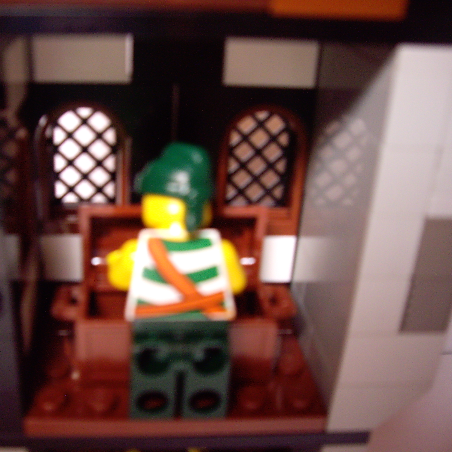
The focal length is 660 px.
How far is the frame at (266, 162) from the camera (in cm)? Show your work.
Opposite edges: (266, 105), (266, 234)
True size ≈ 2.4 cm
Apparent size = 234 - 105 = 129 px
Depth = focal length * true size / apparent size = 660 * 2.4 / 129 = 12.3 cm
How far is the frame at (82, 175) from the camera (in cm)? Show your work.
Opposite edges: (76, 102), (76, 232)
True size ≈ 2.4 cm
Apparent size = 232 - 102 = 130 px
Depth = focal length * true size / apparent size = 660 * 2.4 / 130 = 12.2 cm
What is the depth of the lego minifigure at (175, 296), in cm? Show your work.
Opposite edges: (168, 145), (211, 417)
True size ≈ 4.2 cm
Apparent size = sqrt((211 - 168)^2 + (417 - 145)^2) = 275 px
Depth = focal length * true size / apparent size = 660 * 4.2 / 275 = 10.1 cm
